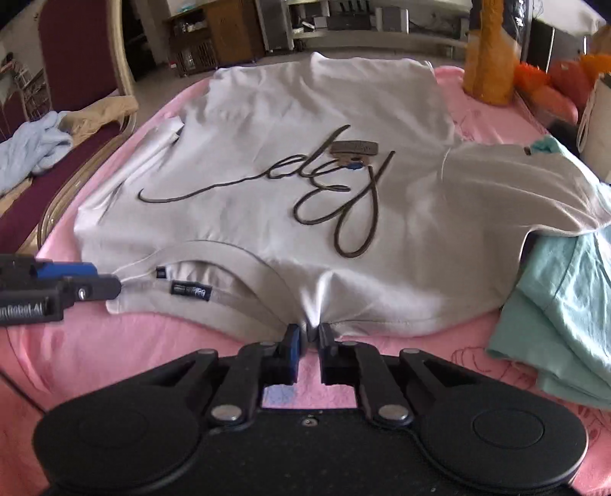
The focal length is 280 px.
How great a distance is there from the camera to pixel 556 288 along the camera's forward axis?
119mm

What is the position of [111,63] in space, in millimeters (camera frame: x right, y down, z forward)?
(-404, -405, 354)

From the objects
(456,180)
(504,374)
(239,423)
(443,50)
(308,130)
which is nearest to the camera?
(239,423)

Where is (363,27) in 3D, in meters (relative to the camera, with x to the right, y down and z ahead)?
(0.379, -1.749, 1.526)

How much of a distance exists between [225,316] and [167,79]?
10.071 ft

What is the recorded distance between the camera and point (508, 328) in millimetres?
138

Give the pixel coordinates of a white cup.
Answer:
(596, 122)

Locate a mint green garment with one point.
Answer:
(565,305)

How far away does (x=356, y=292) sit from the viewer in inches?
6.39

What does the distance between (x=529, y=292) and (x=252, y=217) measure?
0.209 meters

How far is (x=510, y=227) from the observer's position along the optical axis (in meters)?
0.162

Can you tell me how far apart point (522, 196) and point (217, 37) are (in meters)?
2.400

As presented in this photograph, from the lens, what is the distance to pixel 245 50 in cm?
168.6

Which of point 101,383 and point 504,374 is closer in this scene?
point 504,374

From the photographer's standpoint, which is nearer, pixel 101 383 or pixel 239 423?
pixel 239 423

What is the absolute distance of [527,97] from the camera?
0.282 metres

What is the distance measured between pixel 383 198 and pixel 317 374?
0.469ft

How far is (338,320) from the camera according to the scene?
0.158m

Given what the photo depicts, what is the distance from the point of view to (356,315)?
0.531 feet
